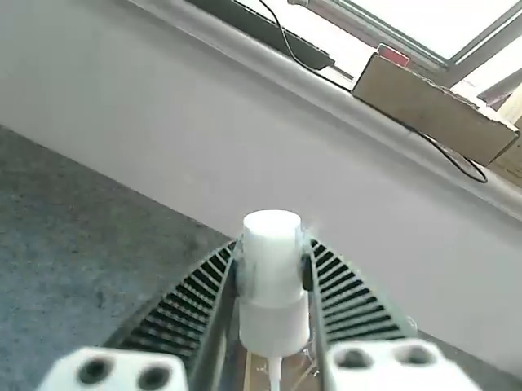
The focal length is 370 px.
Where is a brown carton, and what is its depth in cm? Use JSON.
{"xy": [432, 106], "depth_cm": 45.1}
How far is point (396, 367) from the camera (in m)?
0.07
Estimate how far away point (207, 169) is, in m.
0.51
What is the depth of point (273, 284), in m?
0.12
